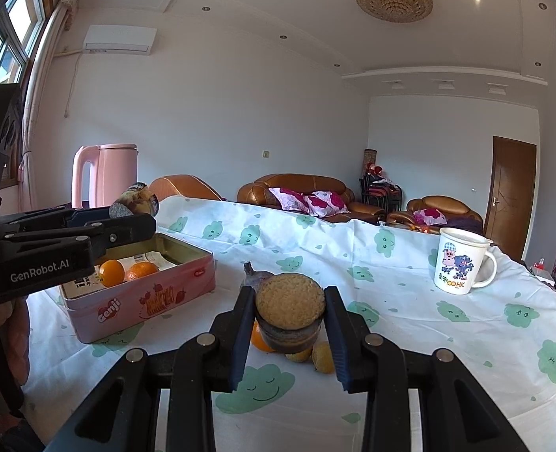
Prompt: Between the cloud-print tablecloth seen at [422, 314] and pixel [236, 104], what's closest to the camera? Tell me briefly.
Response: The cloud-print tablecloth seen at [422, 314] is in front.

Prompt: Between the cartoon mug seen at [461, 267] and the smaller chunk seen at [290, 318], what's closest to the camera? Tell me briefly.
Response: The smaller chunk is in front.

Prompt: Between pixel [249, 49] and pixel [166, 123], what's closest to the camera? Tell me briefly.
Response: Pixel [166, 123] is in front.

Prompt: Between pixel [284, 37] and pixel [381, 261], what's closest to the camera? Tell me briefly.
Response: Pixel [381, 261] is in front.

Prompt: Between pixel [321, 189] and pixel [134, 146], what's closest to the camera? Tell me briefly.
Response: Pixel [134, 146] is in front.

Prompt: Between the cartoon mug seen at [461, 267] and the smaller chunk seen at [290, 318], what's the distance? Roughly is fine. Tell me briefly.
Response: My estimate is 0.3 metres.

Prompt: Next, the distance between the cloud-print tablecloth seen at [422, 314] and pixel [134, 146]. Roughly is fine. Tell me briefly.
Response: 0.7 metres

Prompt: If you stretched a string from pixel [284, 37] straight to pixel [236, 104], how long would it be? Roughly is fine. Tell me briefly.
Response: Approximately 1.3 metres.

